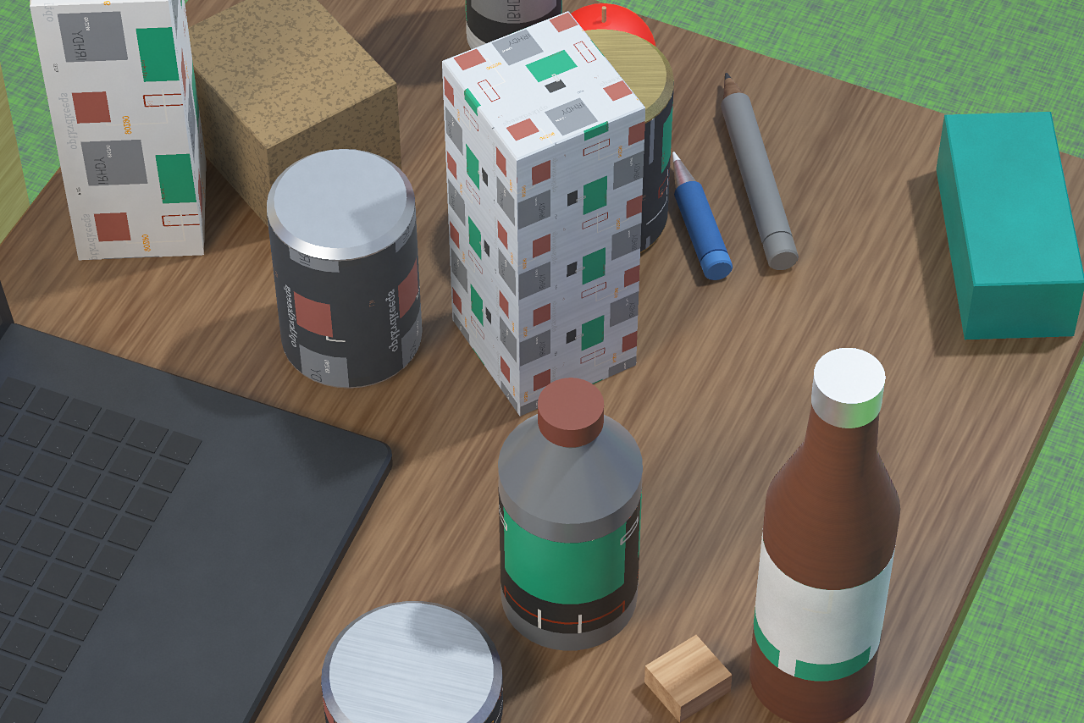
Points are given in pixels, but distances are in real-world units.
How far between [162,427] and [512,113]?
0.854 ft

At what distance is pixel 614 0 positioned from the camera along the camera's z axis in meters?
3.045

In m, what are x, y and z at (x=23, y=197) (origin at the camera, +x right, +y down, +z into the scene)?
(-0.377, -0.119, 2.135)

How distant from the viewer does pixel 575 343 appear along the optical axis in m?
1.492

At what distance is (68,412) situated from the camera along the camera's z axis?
1500 mm

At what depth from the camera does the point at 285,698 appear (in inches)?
55.45

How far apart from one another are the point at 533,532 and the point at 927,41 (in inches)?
68.70

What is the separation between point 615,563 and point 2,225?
0.874 metres

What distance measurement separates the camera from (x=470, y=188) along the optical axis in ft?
4.723

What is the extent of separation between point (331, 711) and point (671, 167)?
409 millimetres

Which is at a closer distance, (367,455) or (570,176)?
(570,176)

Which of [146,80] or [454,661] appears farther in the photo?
[146,80]

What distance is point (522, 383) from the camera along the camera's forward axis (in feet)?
4.901

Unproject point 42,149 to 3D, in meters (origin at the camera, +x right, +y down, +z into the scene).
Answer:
(-0.495, -0.210, 2.915)

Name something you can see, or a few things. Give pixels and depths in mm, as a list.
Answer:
- box (544, 207): 1398 mm
- marker (700, 223): 1576 mm

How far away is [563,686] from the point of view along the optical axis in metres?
1.412

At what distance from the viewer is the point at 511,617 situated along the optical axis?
1.431 meters
